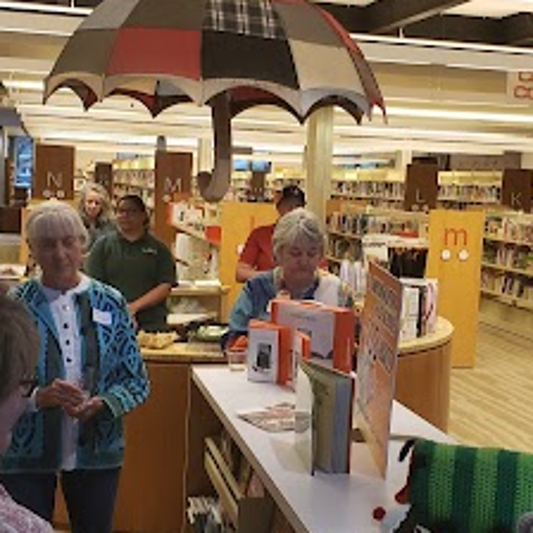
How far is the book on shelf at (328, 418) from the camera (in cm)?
244.3
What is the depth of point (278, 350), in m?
3.443
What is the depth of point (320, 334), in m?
3.235
